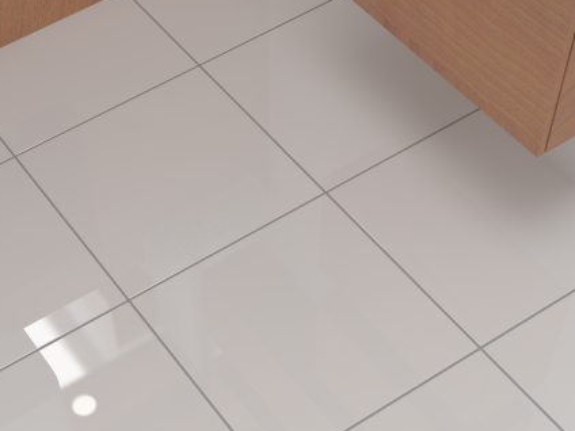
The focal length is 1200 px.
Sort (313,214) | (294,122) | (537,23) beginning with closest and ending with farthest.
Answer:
(537,23)
(313,214)
(294,122)

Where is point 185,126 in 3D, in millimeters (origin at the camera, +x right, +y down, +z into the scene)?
(-156, -134, 1842)

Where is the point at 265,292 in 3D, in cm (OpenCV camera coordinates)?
(-3, 10, 164)

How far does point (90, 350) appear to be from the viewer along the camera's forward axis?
1571 millimetres

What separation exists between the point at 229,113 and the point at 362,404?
21.7 inches

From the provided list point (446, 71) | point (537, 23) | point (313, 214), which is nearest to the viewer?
point (537, 23)

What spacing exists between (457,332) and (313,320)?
0.19 meters

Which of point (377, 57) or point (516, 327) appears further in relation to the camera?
point (377, 57)

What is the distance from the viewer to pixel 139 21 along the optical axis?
78.7 inches

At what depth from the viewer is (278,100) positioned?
73.9 inches

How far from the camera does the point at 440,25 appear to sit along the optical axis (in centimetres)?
157

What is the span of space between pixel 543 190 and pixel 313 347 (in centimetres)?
42

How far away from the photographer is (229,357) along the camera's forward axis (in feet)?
5.14

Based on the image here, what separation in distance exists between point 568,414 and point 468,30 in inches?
19.2

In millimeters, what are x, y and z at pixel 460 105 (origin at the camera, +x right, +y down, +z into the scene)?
(258, -164, 1868)

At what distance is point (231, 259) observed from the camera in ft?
5.49

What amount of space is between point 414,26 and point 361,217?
28cm

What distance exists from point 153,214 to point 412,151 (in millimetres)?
393

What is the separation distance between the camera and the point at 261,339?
158 centimetres

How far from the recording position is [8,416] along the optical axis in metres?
1.50

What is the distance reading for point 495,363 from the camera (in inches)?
61.5

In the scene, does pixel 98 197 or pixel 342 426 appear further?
pixel 98 197

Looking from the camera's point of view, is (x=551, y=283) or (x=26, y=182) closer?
(x=551, y=283)
